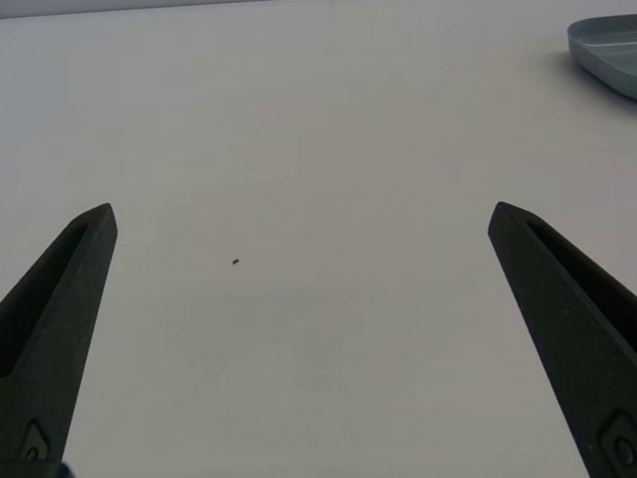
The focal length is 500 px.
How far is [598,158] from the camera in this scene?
321mm

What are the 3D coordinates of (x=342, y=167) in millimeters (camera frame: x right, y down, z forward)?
(14, -45, 315)

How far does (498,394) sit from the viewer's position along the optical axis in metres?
0.196

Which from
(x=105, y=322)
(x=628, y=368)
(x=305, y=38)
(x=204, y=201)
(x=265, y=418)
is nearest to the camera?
(x=628, y=368)

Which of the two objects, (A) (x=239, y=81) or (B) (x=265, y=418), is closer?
(B) (x=265, y=418)

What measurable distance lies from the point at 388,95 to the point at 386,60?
0.232 feet

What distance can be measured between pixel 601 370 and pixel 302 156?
0.259m

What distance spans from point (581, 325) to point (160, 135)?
1.030 feet

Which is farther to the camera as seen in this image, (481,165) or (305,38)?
(305,38)

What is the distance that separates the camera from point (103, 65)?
1.463 ft

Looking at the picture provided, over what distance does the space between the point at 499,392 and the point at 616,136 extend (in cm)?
22.7

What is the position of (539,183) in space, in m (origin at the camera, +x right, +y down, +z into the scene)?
(0.127, -0.032, 0.301)

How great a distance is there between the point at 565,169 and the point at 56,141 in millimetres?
340

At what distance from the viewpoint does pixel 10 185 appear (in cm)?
30.1

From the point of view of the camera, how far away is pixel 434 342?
0.702ft

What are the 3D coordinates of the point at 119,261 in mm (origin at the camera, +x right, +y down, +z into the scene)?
(-104, 12, 250)

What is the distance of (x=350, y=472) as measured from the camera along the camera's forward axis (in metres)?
0.172

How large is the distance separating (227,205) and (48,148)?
15.3 cm

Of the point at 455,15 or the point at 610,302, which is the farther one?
the point at 455,15

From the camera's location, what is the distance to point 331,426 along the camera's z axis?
18.4 cm

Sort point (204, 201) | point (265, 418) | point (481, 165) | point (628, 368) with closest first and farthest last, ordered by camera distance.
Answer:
point (628, 368)
point (265, 418)
point (204, 201)
point (481, 165)

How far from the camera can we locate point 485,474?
17.3cm

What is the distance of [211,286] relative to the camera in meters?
0.236
